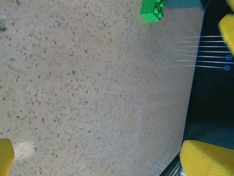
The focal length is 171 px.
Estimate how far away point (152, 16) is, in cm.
24.3
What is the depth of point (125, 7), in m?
0.215
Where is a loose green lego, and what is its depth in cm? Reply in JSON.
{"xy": [153, 6], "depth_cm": 23.4}
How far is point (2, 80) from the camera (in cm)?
11.5
